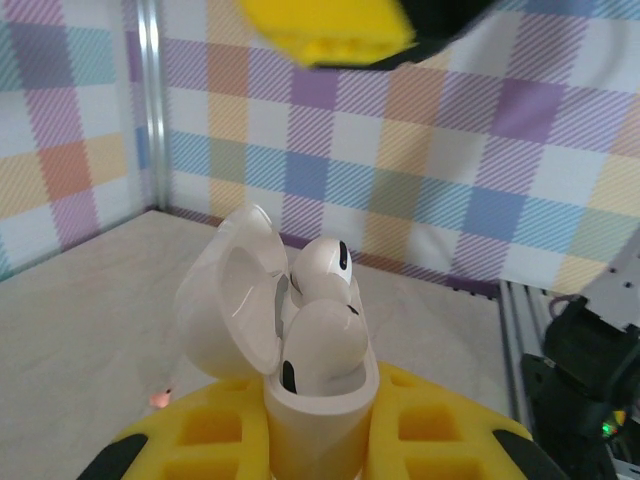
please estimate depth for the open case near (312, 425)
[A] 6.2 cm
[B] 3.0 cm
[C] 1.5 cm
[A] 6.2 cm
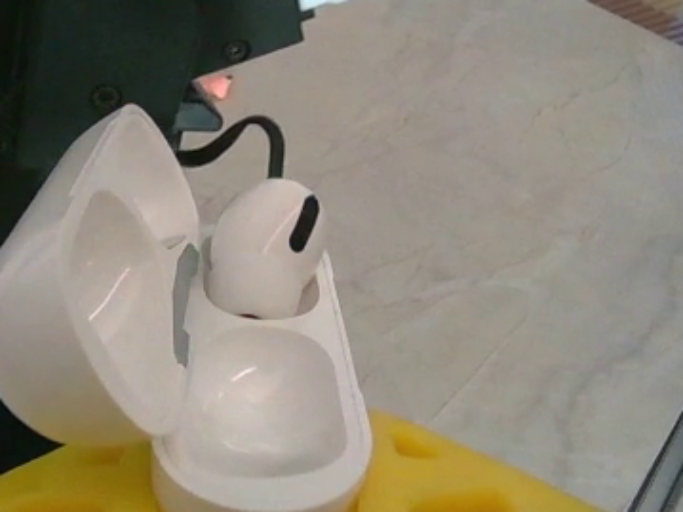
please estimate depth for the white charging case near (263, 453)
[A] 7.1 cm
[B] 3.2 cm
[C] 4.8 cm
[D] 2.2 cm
[A] 7.1 cm
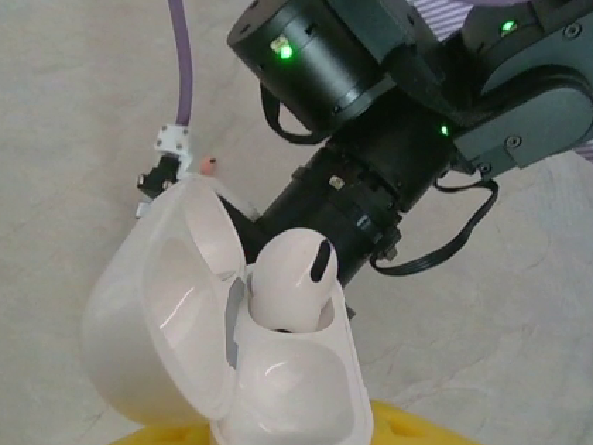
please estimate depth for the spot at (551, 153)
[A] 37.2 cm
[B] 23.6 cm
[B] 23.6 cm
